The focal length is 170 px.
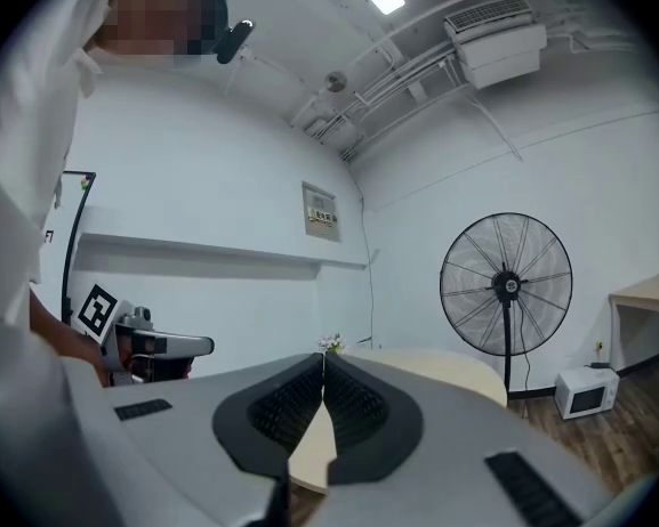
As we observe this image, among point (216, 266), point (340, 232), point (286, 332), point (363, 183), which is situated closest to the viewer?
point (216, 266)

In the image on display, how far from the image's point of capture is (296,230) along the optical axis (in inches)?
54.18

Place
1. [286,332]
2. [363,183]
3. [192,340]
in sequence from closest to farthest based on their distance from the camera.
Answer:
1. [192,340]
2. [286,332]
3. [363,183]

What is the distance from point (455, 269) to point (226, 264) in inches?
57.74

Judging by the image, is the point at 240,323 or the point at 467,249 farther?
the point at 240,323

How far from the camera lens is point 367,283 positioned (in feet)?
6.496

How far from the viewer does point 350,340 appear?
5.151 ft

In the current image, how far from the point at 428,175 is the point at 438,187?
0.185 meters

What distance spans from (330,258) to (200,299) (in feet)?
3.547

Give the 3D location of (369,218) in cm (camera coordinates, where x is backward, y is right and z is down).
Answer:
(-212.3, 50.5, -57.3)

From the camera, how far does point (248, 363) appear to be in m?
0.996

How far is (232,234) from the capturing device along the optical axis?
1.005 m

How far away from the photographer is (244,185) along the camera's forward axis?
1141 mm

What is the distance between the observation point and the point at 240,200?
1095 millimetres

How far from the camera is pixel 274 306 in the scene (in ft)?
4.094

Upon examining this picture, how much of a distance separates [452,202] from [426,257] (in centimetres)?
60.5

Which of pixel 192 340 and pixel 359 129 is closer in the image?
pixel 192 340

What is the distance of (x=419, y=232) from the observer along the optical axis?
5.492 feet

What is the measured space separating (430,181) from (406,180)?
0.926 ft

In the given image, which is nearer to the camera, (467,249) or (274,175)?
(467,249)

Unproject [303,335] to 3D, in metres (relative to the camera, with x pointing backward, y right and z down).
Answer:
(-1.346, -0.217, 0.598)

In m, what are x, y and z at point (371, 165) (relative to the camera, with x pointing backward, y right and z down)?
(-2.108, 0.562, -1.305)

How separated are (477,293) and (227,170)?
1.830 metres
